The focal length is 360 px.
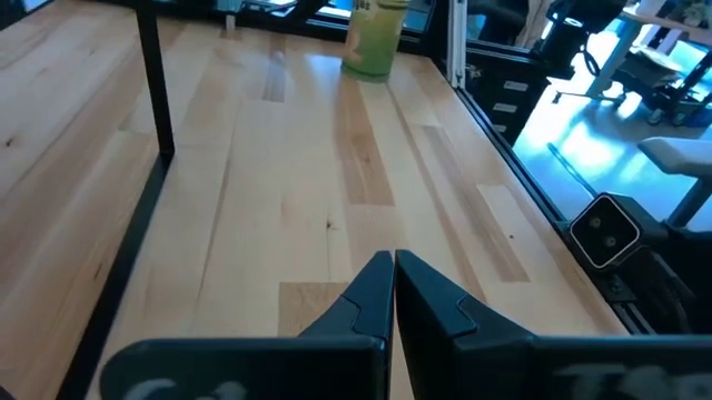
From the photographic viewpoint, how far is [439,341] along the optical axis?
0.216 feet

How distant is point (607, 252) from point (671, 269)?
35mm

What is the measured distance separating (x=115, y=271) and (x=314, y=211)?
0.407 ft

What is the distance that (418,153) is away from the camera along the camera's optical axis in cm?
34.9

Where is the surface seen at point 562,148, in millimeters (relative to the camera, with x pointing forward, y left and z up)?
(1841, -1045, 285)

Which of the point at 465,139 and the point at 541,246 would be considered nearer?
the point at 541,246

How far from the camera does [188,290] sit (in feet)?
0.639

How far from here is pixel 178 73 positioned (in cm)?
36.7

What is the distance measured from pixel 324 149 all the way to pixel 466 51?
0.341 metres

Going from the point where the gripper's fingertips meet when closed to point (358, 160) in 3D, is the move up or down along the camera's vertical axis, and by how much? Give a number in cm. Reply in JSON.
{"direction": "up", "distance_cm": 5.7}

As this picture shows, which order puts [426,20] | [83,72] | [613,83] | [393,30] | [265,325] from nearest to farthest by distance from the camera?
[265,325] → [83,72] → [393,30] → [426,20] → [613,83]

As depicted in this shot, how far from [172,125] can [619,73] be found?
129.39 inches

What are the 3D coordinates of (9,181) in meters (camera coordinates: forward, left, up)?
(0.221, 0.216, 0.014)

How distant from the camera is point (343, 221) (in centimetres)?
26.0

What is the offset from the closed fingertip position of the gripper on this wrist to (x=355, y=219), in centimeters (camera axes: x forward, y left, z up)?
(15.4, 1.3, 0.8)

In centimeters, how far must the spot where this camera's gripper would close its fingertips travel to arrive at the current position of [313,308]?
10.7

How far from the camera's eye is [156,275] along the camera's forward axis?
19.7 centimetres

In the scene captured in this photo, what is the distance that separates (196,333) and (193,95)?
247 mm

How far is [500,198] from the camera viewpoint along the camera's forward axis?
0.321m

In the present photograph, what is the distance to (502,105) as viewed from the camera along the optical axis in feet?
2.014

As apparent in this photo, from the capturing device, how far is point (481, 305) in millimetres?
71

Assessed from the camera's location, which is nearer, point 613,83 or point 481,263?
point 481,263

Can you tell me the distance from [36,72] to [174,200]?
20.9 centimetres

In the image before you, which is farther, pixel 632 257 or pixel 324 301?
pixel 632 257

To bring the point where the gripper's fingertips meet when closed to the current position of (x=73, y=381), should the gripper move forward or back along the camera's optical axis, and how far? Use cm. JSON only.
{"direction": "forward", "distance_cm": 4.3}

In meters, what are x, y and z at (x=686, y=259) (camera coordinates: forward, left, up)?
(0.229, -0.210, -0.036)

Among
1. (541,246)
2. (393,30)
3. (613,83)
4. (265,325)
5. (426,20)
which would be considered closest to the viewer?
(265,325)
